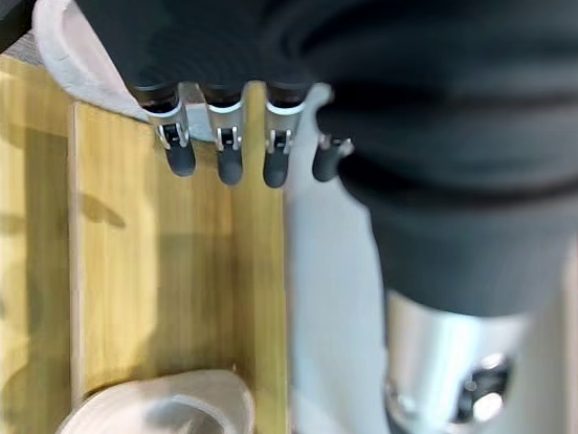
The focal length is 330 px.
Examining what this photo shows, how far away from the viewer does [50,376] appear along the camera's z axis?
1.233 feet

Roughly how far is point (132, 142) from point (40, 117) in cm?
16.8

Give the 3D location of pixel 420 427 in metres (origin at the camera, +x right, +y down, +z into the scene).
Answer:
(0.028, 0.045, 0.069)

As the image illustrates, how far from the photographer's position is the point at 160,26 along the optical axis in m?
0.067

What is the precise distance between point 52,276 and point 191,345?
19.0cm

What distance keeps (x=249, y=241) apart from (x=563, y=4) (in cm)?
38.9

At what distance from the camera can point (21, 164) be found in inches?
13.97

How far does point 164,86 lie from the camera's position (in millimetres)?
94

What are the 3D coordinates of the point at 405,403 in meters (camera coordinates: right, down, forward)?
(0.025, 0.041, 0.071)

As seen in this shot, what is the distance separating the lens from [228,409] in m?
0.328

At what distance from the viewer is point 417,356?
0.066 m

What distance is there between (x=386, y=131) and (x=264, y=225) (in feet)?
1.177

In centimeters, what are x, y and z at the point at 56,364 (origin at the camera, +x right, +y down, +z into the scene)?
(-28.1, 17.8, 38.2)

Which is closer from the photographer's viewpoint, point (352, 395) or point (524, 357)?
point (524, 357)

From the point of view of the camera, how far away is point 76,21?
23.1 centimetres

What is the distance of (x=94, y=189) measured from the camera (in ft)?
0.869

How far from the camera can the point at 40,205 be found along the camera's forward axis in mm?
371

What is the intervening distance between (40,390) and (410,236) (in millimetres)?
481

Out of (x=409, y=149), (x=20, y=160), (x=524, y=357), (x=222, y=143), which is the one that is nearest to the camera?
(x=409, y=149)

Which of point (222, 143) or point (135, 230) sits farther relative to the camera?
point (135, 230)

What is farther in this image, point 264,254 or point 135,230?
point 264,254

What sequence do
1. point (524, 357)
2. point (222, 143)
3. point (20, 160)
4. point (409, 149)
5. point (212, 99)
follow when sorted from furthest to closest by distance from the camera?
point (20, 160) > point (524, 357) > point (222, 143) > point (212, 99) > point (409, 149)

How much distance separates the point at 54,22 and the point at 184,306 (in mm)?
266
